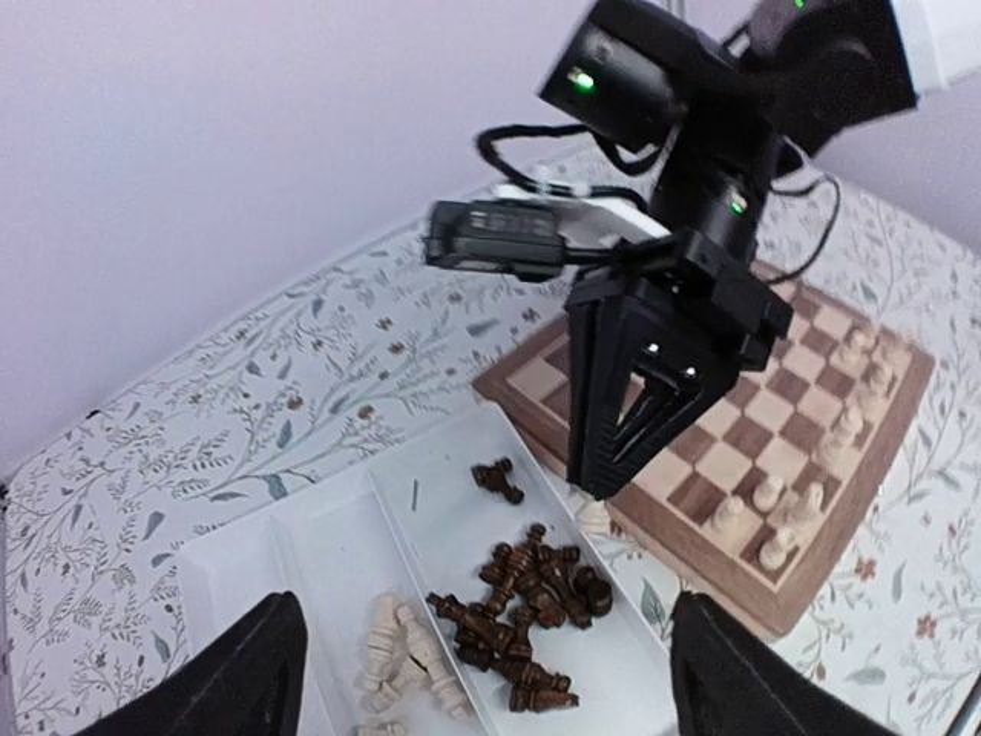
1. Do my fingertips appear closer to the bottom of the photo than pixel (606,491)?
yes
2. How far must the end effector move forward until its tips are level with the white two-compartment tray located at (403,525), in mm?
206
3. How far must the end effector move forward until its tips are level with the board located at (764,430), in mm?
212
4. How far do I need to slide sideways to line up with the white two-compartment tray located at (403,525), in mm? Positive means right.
-59
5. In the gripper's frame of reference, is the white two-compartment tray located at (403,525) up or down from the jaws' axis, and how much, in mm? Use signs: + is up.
-168
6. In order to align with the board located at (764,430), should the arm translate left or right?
right
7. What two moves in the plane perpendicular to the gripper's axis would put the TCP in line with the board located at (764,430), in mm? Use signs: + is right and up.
192, -97
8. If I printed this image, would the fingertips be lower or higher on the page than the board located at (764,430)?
lower
